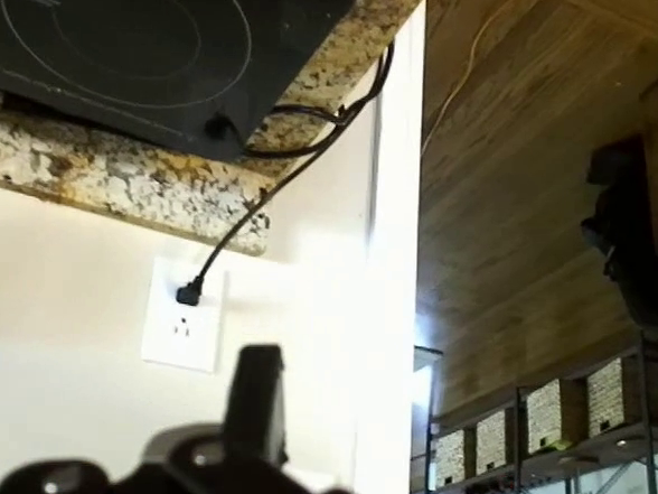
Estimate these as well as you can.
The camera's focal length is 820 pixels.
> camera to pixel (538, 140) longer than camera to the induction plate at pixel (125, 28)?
yes
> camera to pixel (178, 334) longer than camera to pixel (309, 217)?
no
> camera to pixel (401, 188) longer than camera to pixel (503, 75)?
no
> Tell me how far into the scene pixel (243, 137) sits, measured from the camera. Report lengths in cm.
approximately 85.4 cm
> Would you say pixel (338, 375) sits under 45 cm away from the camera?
no
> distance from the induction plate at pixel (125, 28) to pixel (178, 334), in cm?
approximately 33.1 cm
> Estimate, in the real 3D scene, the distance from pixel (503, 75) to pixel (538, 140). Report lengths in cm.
approximately 32.4 cm
